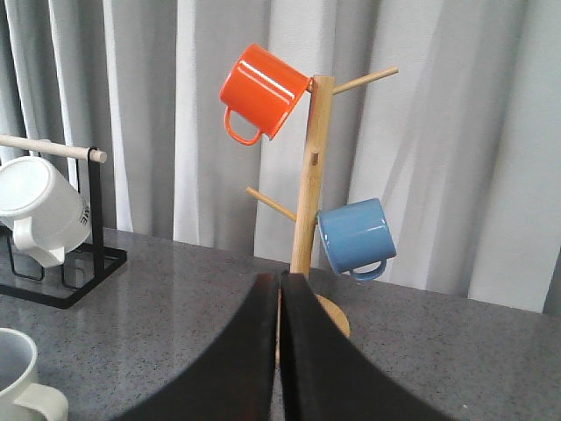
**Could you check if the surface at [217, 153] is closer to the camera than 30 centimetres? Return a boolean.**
False

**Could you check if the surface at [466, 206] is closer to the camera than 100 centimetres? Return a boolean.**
True

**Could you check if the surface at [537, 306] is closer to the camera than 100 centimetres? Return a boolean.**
True

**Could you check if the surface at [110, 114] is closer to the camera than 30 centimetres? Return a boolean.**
False

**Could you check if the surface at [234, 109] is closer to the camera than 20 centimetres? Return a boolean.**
False

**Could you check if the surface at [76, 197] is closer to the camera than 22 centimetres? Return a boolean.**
False

